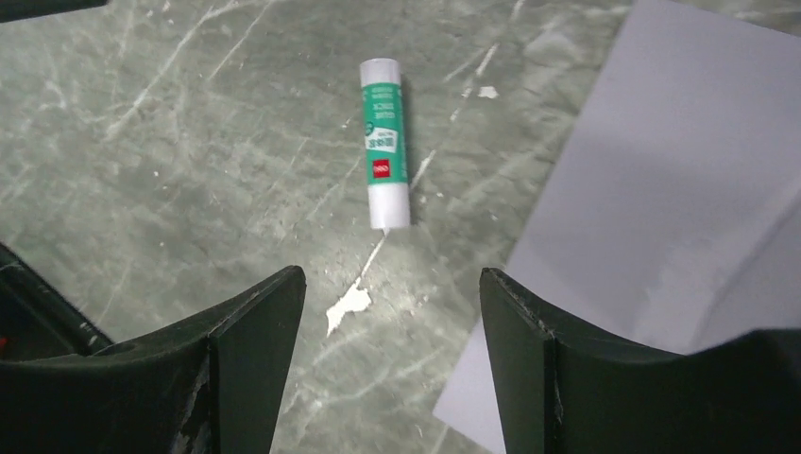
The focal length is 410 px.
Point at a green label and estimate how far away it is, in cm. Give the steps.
Position in the image: (384, 144)
Opposite edges: (380, 83), (387, 182)
Apparent size = √((387 − 380)² + (182 − 83)²) = 99 px
Real size ≈ 4.7 cm
Depth = focal length × real size / apparent size = 410 × 4.7 / 99 = 19.5 cm
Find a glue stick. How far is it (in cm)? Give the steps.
Position in the image: (382, 96)
Opposite edges: (379, 58), (390, 228)
Apparent size = √((390 − 379)² + (228 − 58)²) = 170 px
Real size ≈ 8.1 cm
Depth = focal length × real size / apparent size = 410 × 8.1 / 170 = 19.5 cm
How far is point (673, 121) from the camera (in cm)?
17.6
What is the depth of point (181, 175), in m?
0.252
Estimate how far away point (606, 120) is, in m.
0.183
